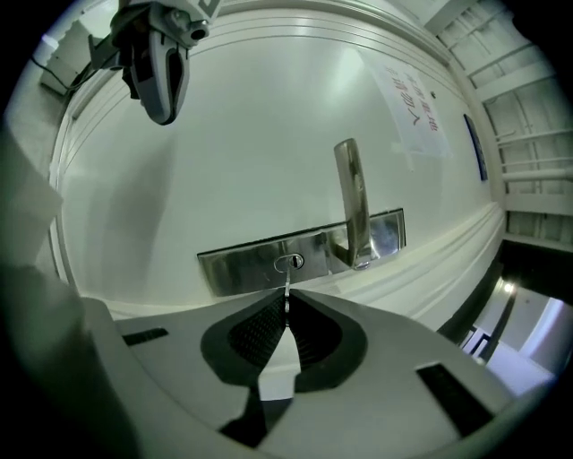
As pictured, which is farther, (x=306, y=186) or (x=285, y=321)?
(x=306, y=186)

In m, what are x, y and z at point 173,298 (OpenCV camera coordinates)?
(-0.207, 0.132, 0.185)

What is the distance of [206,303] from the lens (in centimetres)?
18.8

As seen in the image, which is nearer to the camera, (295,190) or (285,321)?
(285,321)

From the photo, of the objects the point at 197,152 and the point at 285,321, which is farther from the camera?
the point at 197,152

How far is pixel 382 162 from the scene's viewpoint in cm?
18.7

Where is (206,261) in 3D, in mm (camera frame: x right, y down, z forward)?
(-119, 51, 179)

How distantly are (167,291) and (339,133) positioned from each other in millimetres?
396

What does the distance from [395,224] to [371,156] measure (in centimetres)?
12.0

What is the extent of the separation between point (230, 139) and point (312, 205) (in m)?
0.15

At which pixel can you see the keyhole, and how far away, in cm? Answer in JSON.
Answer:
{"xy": [295, 261], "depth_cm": 18.1}

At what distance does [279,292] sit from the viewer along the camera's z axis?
0.10 metres

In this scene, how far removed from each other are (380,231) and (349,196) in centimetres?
11.8

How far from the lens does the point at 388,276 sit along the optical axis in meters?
0.18

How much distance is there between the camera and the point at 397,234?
195mm

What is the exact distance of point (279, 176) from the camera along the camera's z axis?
180 millimetres

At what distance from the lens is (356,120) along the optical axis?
17.6cm

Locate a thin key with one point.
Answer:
(287,289)

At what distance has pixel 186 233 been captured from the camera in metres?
0.18
